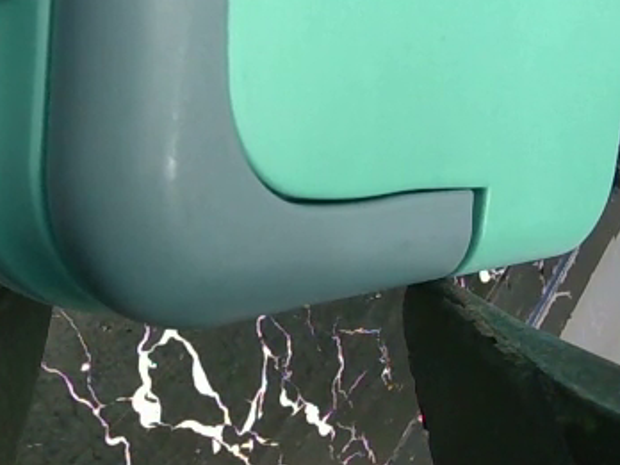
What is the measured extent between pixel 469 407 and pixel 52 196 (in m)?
0.071

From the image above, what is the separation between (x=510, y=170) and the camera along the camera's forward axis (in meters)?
0.129

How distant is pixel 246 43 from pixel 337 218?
0.029m

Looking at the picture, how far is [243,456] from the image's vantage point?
333 mm

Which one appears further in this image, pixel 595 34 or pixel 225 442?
pixel 225 442

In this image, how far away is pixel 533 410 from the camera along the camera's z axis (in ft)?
0.292

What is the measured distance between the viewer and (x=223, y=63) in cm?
7.8

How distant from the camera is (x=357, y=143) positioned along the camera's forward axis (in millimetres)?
97

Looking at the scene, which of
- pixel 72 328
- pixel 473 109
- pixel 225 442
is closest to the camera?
pixel 473 109

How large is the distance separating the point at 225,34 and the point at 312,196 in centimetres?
2.5

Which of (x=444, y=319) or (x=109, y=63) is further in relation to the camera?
(x=444, y=319)

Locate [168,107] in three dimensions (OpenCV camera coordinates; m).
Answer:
(-0.015, -0.014, 0.074)

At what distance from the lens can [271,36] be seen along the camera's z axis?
0.270 feet

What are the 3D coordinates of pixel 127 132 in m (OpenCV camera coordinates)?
(-0.020, -0.011, 0.073)

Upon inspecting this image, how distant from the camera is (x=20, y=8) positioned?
0.245ft

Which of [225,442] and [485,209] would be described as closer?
[485,209]

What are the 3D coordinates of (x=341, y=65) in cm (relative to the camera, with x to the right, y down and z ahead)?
(0.4, -2.2, 9.2)

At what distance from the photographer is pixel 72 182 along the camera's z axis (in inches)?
2.93

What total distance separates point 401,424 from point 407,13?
37.3cm

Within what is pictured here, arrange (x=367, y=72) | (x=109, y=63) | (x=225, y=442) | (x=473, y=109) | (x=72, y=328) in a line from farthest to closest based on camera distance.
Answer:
(x=225, y=442) > (x=72, y=328) > (x=473, y=109) > (x=367, y=72) > (x=109, y=63)

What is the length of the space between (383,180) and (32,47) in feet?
0.171

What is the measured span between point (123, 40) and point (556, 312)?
1.865 ft

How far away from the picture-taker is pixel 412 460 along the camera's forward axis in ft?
1.521
